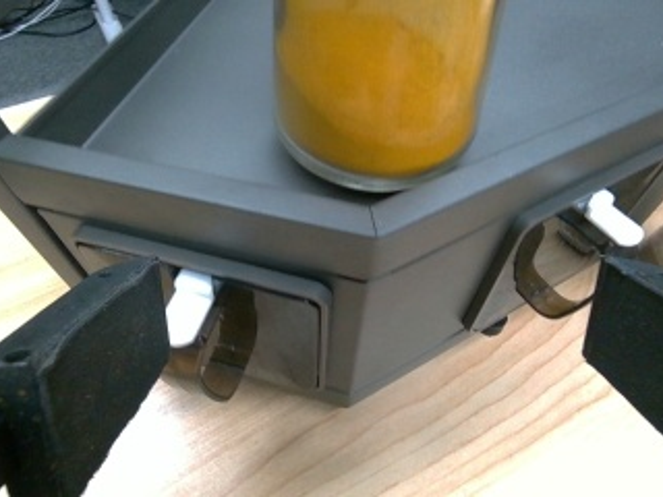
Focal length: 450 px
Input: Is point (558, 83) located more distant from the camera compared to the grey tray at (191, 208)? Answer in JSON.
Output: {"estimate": true}
